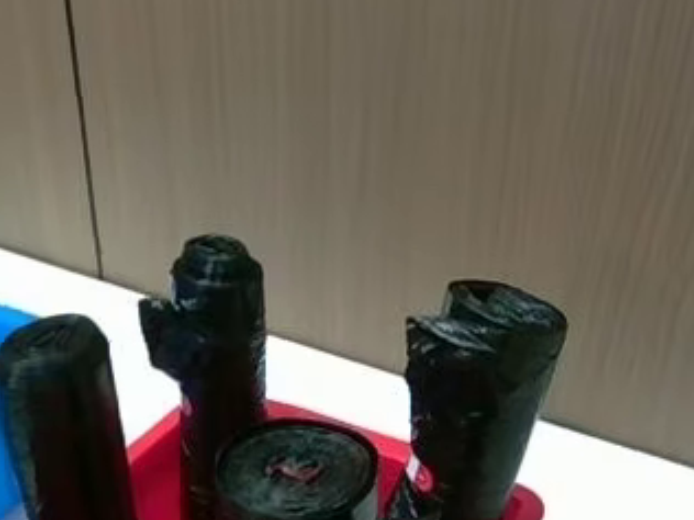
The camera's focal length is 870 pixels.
pixel (x=633, y=95)-pixel (x=558, y=424) closer to camera - Pixel (x=633, y=95)
distance pixel (x=18, y=137) to pixel (x=172, y=510) - 40.2 centimeters
pixel (x=378, y=152)/pixel (x=18, y=137) closer to camera - Pixel (x=378, y=152)
viewer distance to pixel (x=73, y=426) - 28.0 centimeters
distance between pixel (x=633, y=95) and pixel (x=692, y=439) - 20.0 centimeters
shallower of pixel (x=172, y=510) and pixel (x=692, y=439) - Pixel (x=172, y=510)
